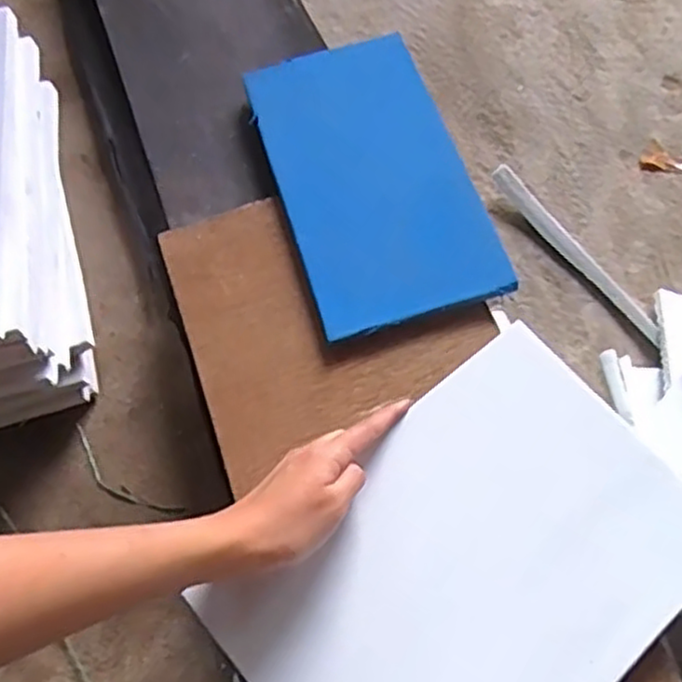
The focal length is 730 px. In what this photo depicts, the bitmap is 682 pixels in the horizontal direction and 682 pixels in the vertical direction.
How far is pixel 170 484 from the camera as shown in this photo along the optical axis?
0.576 metres

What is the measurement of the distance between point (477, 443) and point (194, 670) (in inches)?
10.18

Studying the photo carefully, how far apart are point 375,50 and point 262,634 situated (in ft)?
1.640

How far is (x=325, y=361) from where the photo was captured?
54.8 centimetres

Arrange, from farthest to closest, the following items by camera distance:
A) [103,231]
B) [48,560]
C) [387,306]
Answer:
1. [103,231]
2. [387,306]
3. [48,560]

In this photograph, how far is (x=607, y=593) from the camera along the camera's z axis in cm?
44.7

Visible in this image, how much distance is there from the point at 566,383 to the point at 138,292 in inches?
14.70

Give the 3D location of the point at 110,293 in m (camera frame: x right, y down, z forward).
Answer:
(-0.204, -0.042, 0.646)

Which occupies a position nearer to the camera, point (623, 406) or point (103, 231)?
point (623, 406)

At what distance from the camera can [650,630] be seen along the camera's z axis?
0.433 m

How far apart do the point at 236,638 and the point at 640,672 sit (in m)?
0.243

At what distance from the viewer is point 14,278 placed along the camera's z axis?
1.601 feet

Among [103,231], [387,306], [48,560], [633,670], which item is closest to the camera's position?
[48,560]

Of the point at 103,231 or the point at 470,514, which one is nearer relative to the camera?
the point at 470,514

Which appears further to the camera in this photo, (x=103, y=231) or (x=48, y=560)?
(x=103, y=231)

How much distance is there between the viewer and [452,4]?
2.644ft

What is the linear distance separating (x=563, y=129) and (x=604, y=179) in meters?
0.071

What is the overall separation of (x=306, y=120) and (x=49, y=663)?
47.2cm

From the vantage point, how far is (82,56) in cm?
77.0

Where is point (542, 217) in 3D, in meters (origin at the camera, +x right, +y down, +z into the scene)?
(0.182, -0.111, 0.658)

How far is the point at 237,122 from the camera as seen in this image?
0.674 meters

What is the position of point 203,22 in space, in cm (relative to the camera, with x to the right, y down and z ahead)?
(-13.6, -31.4, 72.2)

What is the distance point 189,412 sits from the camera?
59.4 cm
